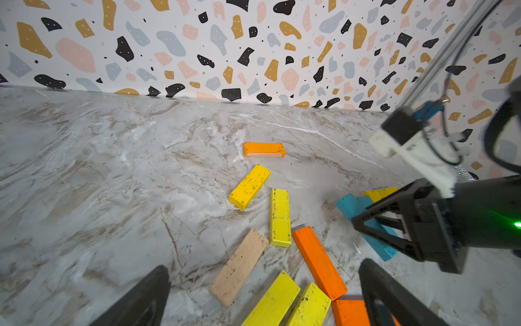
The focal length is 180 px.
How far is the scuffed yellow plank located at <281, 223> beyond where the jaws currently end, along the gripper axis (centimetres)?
Approximately 14.9 centimetres

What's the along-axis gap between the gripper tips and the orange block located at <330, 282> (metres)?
Approximately 0.086 metres

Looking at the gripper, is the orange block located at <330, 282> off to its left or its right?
Right

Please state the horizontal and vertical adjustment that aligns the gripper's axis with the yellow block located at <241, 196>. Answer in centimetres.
2.5 centimetres left, 7.9 centimetres down

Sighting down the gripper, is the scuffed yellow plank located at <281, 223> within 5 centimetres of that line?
No

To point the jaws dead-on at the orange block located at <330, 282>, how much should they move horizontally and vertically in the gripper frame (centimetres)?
9.3 centimetres right, 13.9 centimetres down

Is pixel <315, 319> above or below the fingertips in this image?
Below

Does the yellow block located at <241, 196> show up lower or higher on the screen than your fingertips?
Higher

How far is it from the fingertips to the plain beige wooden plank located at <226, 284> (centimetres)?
Approximately 14.0 centimetres

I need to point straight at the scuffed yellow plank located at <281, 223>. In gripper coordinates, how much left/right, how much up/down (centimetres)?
3.6 centimetres right, 10.4 centimetres down

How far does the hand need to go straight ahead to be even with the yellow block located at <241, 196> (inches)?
Approximately 7.0 inches

